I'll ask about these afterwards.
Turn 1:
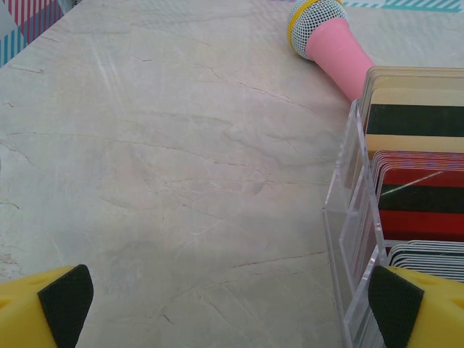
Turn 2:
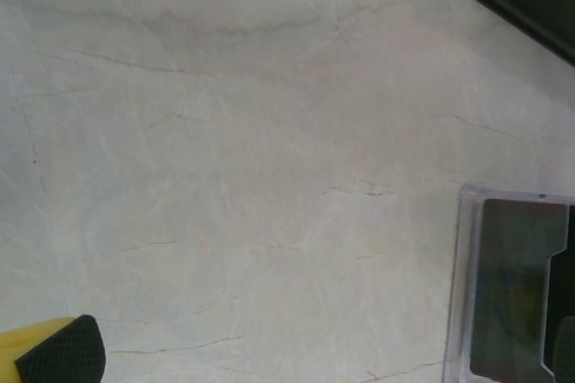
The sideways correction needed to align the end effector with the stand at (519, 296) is 9.4 cm right.
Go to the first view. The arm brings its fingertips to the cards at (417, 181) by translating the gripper 7.1 cm right, 2.3 cm up and 2.7 cm forward.
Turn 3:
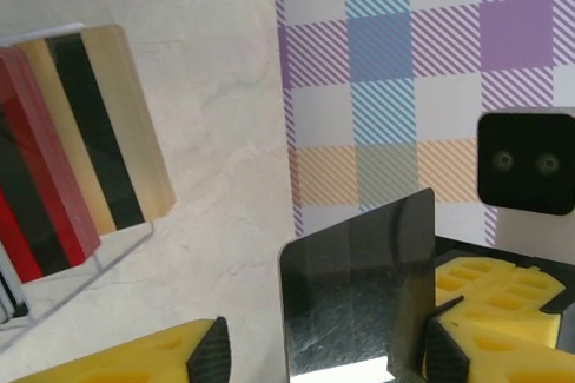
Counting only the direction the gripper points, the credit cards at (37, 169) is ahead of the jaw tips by 8.4 cm.
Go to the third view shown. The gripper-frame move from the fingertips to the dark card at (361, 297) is 0.7 cm right, 0.3 cm up and 1.0 cm forward.
